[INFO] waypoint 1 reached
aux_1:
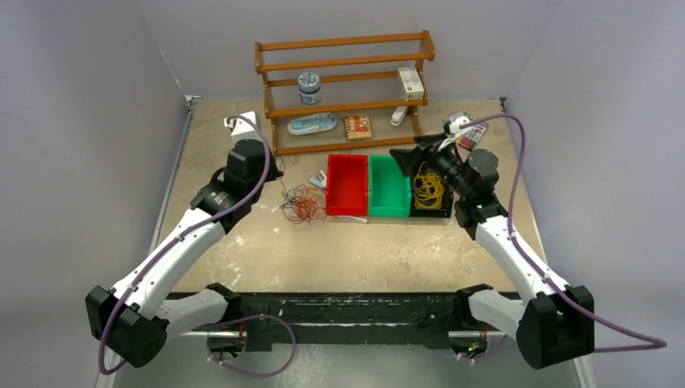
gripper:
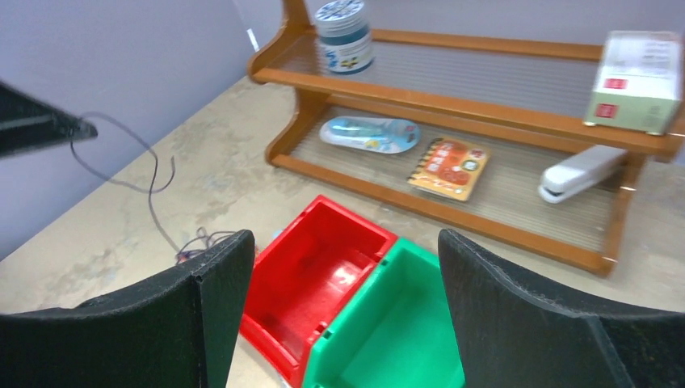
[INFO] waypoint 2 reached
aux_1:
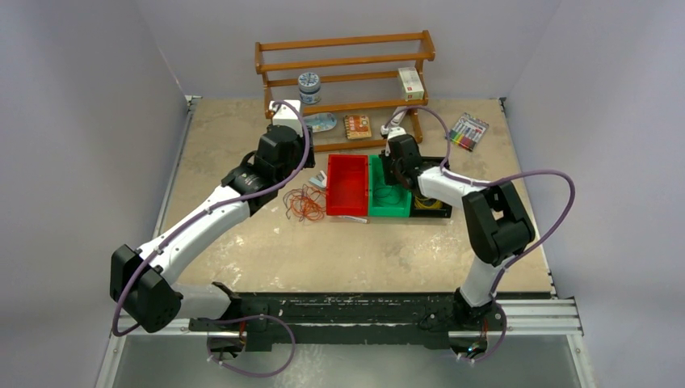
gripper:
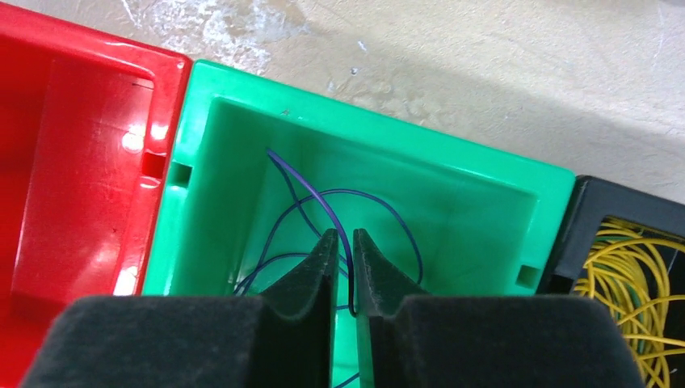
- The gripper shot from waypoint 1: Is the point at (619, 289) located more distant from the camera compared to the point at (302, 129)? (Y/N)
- N
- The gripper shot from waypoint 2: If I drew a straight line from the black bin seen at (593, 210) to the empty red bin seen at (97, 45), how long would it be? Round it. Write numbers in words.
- sixteen centimetres
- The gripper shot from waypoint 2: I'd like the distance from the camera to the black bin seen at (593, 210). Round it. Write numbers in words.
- ten centimetres
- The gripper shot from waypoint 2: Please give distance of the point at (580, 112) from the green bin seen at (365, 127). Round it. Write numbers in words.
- fourteen centimetres
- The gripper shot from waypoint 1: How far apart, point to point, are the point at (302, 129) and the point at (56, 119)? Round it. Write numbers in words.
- thirty-seven centimetres
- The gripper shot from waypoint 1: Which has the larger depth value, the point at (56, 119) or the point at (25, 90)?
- the point at (25, 90)
